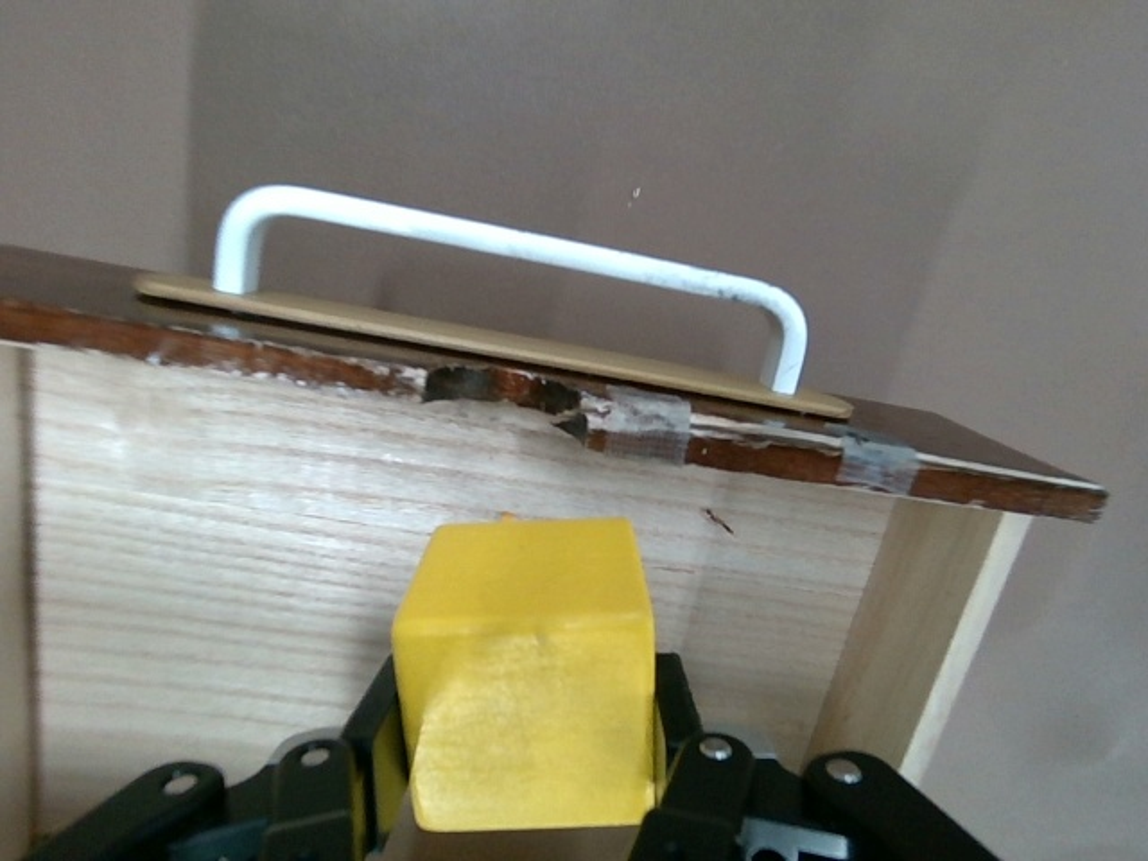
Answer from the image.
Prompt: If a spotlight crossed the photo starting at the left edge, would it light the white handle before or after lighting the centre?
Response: before

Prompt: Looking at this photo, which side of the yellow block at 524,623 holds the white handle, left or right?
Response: left

